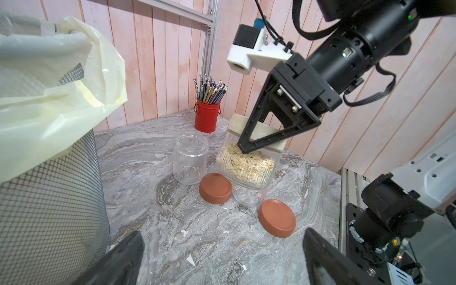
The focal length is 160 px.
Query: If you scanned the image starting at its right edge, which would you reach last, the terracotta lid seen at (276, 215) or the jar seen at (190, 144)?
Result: The jar
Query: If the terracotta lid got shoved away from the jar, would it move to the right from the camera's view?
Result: Yes
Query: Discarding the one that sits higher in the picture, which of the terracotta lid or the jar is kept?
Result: The terracotta lid
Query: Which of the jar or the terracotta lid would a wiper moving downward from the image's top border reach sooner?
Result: The jar
